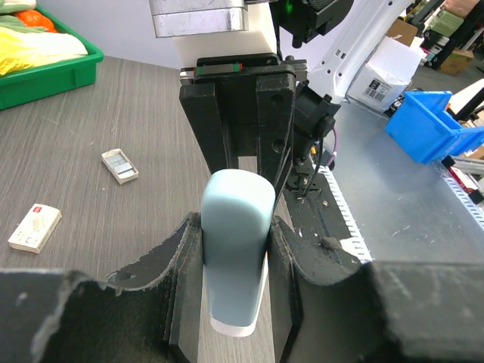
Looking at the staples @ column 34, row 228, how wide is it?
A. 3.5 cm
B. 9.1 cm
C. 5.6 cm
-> A
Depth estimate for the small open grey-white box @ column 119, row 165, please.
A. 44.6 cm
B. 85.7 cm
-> A
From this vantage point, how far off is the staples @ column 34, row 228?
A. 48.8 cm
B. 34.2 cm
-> B
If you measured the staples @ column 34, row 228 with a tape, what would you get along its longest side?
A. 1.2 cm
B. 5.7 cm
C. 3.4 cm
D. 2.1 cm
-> B
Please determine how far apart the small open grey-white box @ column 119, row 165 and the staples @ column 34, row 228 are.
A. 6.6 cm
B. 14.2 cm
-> B
